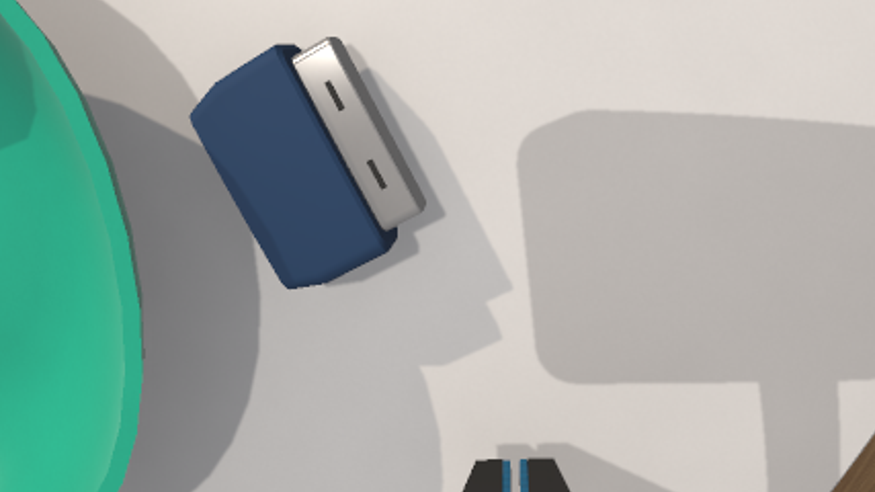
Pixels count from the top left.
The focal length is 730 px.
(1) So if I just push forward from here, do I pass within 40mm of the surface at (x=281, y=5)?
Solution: no
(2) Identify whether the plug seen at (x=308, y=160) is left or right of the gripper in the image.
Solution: left
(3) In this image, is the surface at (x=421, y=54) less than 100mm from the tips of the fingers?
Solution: yes
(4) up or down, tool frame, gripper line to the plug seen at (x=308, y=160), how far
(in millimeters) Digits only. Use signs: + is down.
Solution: -56
